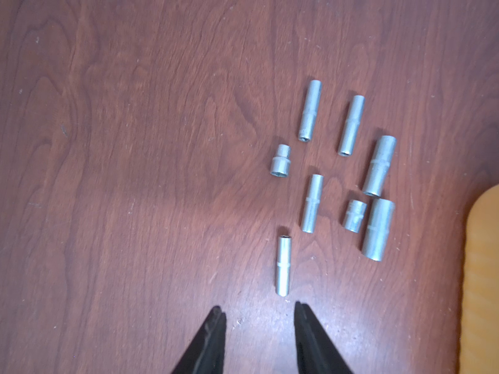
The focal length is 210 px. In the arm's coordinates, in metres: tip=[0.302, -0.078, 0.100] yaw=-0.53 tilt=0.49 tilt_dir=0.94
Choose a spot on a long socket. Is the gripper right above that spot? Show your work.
Long socket: pixel (283, 270)
Going straight down, the gripper lands at: (258, 251)
Error right in the picture ≈ 0.021 m
Error up in the picture ≈ -0.013 m
Picture right, in the arm's axes = (cos(yaw), sin(yaw)) = (cos(-0.53), sin(-0.53)) = (0.863, -0.506)
Picture up, in the arm's axes = (-sin(yaw), cos(yaw)) = (0.506, 0.863)
Move = error right · picture right + error up · picture up = 0.021 · (0.863, -0.506) + (-0.013) · (0.506, 0.863) = (0.012, -0.022) m
New position = tip + move = (0.302, -0.078) + (0.012, -0.022) = (0.314, -0.100) m
Distance to move = √(0.012² + (-0.022)²) = 0.025 m
Lined up (within 0.02 m)? 0.025 ≥ 0.02, so no
